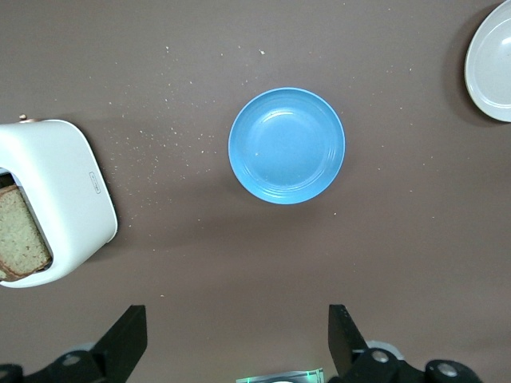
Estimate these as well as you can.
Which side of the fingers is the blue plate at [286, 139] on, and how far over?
5.8 cm to the right.
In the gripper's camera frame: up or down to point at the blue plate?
Up.
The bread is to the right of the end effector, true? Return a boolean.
False
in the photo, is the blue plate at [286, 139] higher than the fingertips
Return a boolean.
True.
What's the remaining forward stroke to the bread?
About 21.7 cm.
